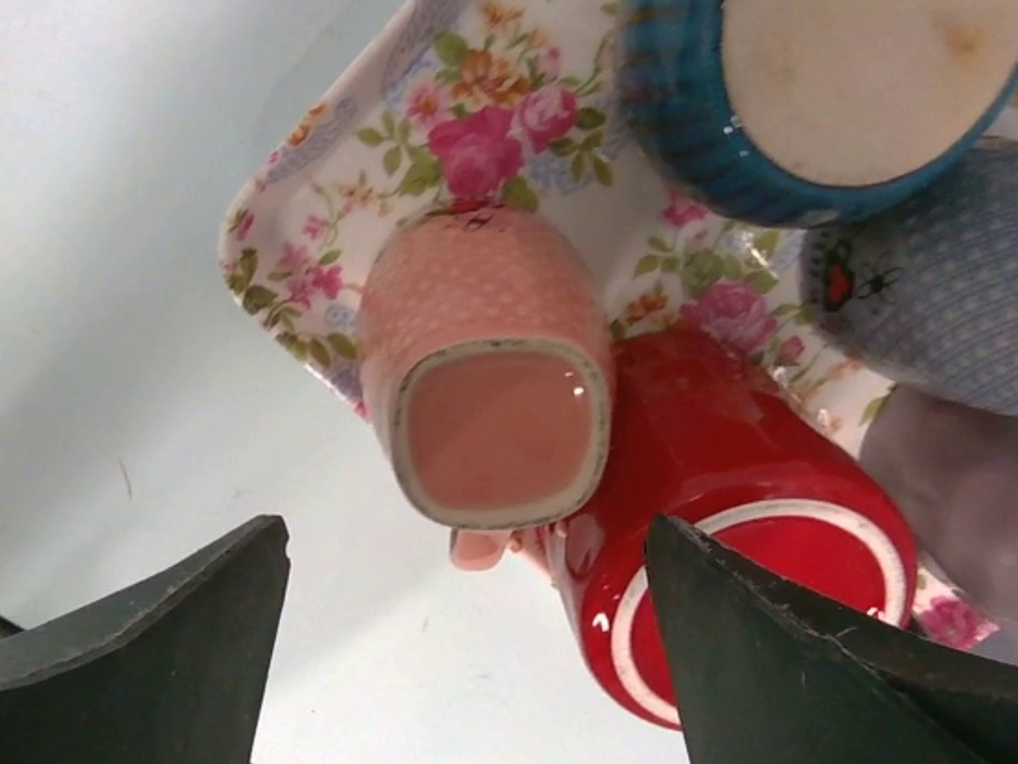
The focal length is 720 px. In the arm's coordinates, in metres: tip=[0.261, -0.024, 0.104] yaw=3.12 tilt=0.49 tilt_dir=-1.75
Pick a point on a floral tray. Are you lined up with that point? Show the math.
Floral tray: at (472, 96)
Spot straight below the gripper: (464, 526)
Error right in the image ≈ 0.009 m
Error up in the image ≈ 0.084 m
Image right, in the arm's axes = (cos(yaw), sin(yaw)) = (cos(3.12), sin(3.12)) = (-1.000, 0.022)
Image up, in the arm's axes = (-sin(yaw), cos(yaw)) = (-0.022, -1.000)
Move = error right * image right + error up * image up = 0.009 * (-1.000, 0.022) + 0.084 * (-0.022, -1.000) = (-0.011, -0.084) m
Goal = tip + move = (0.261, -0.024) + (-0.011, -0.084) = (0.250, -0.108) m
Length of the move = sqrt((-0.011)^2 + (-0.084)^2) = 0.085 m
Lined up (within 0.02 m)? 0.085 >= 0.02, so no
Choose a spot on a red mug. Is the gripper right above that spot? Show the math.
Red mug: at (713, 451)
Spot straight below the gripper: (464, 526)
Error right in the image ≈ 0.059 m
Error up in the image ≈ 0.006 m
Image right, in the arm's axes = (cos(yaw), sin(yaw)) = (cos(3.12), sin(3.12)) = (-1.000, 0.022)
Image up, in the arm's axes = (-sin(yaw), cos(yaw)) = (-0.022, -1.000)
Move = error right * image right + error up * image up = 0.059 * (-1.000, 0.022) + 0.006 * (-0.022, -1.000) = (-0.059, -0.005) m
Goal = tip + move = (0.261, -0.024) + (-0.059, -0.005) = (0.202, -0.029) m
Length of the move = sqrt((-0.059)^2 + (-0.005)^2) = 0.059 m
Lined up (within 0.02 m)? 0.059 >= 0.02, so no
